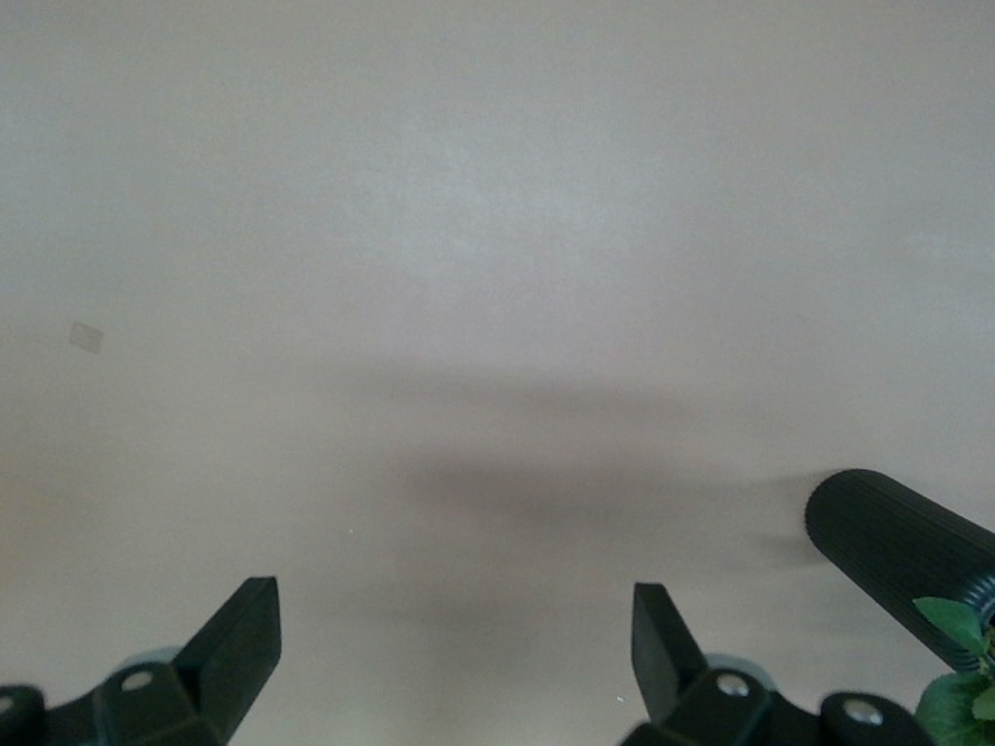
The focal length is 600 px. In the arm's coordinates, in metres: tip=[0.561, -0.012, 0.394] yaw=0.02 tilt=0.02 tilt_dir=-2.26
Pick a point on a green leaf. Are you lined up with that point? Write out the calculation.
Green leaf: at (955, 617)
Where the gripper would land: (490, 384)
Gap right in the picture ≈ 0.288 m
Gap up in the picture ≈ -0.120 m
Picture right, in the arm's axes = (cos(yaw), sin(yaw)) = (cos(0.02), sin(0.02)) = (1.000, 0.020)
Picture up, in the arm's axes = (-sin(yaw), cos(yaw)) = (-0.020, 1.000)
Move = gap right × picture right + gap up × picture up = 0.288 × (1.000, 0.020) + (-0.120) × (-0.020, 1.000) = (0.290, -0.114) m
Target = tip + move = (0.561, -0.012) + (0.290, -0.114) = (0.851, -0.126) m
Distance to move = √(0.290² + (-0.114)²) = 0.312 m
Lined up (within 0.02 m)? 0.312 ≥ 0.02, so no
